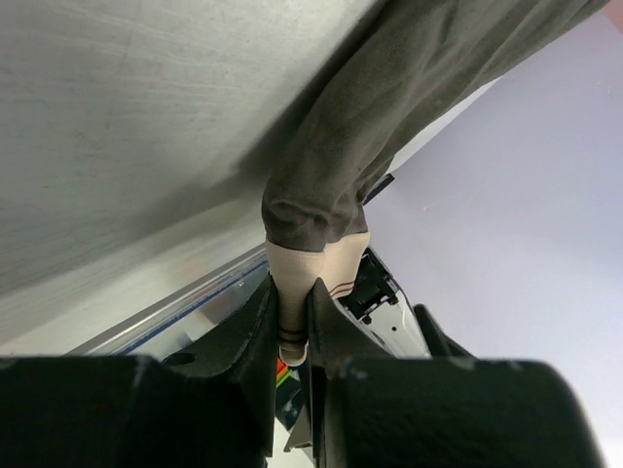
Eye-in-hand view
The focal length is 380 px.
Query: From the camera, how far is the surface at column 437, row 19?
Result: Roughly 4.0 in
Query: Give me the depth of the surface at column 545, row 224.
Result: Roughly 28.5 in
Query: Which is nearer to us in this shot, the surface at column 230, row 379 or the surface at column 521, row 320?
Result: The surface at column 230, row 379
Query: Please determine whether the surface at column 143, row 420 is closer to the camera than the surface at column 222, row 153. Return a boolean.
Result: True
